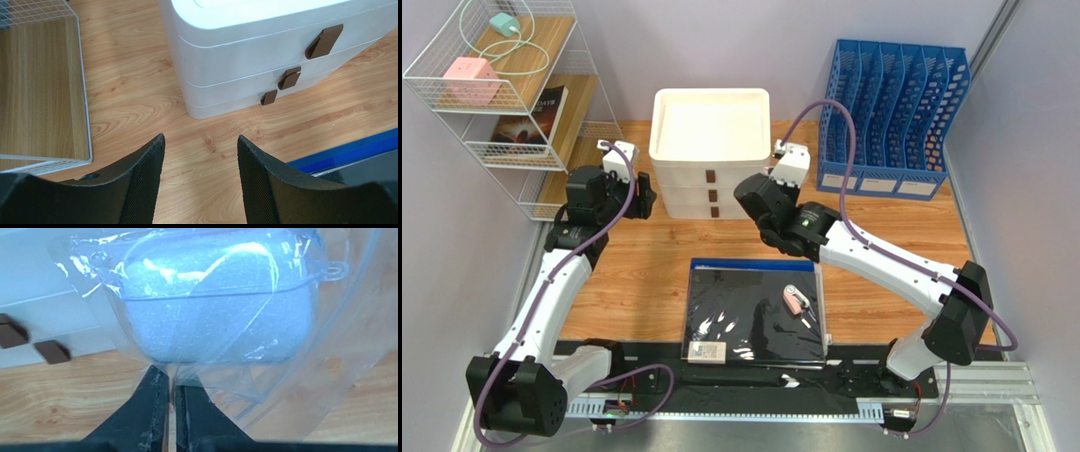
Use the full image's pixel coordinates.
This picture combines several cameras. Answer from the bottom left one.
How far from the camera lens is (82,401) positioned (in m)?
0.40

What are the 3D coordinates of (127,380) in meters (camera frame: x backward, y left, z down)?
(-0.395, 0.069, 0.039)

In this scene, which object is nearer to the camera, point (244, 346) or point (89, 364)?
point (244, 346)

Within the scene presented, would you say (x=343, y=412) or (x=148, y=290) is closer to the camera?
(x=148, y=290)

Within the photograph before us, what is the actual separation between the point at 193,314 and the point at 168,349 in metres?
0.01

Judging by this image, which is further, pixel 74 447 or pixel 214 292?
pixel 214 292

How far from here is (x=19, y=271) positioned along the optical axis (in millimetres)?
211

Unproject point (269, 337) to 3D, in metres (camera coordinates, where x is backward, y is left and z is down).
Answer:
(-0.122, -0.020, -0.001)

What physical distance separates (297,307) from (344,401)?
0.908 feet

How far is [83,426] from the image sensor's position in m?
0.39

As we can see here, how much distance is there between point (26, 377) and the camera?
16.05 inches

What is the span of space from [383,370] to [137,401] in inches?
12.55

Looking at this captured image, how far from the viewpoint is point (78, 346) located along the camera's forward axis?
14.52 inches

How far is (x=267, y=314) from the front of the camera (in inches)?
4.69

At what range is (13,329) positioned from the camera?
28.1cm

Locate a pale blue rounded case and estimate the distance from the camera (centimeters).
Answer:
[218,299], 11.7 centimeters

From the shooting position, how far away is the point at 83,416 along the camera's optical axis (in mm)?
392

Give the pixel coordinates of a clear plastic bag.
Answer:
[386,294]

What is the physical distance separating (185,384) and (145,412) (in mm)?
24
